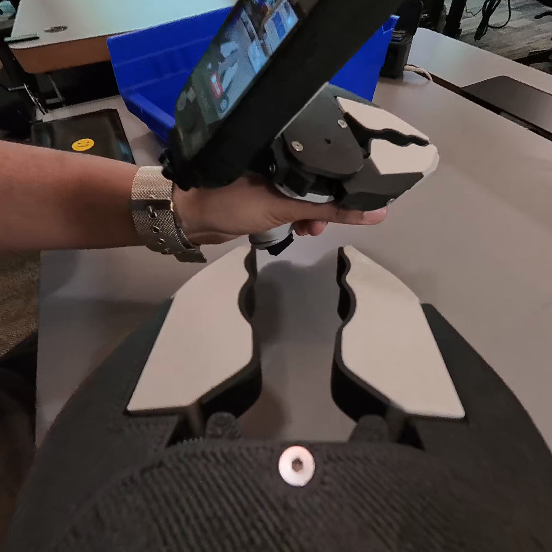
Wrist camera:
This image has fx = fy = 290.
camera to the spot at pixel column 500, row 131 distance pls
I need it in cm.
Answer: 35.1
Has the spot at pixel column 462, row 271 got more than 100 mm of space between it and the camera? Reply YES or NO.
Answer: YES
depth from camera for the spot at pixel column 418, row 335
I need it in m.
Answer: 0.080
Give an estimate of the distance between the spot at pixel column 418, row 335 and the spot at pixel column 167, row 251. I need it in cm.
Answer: 19.5
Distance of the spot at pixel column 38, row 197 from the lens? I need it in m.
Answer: 0.211
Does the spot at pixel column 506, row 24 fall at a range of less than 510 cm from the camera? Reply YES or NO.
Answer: YES
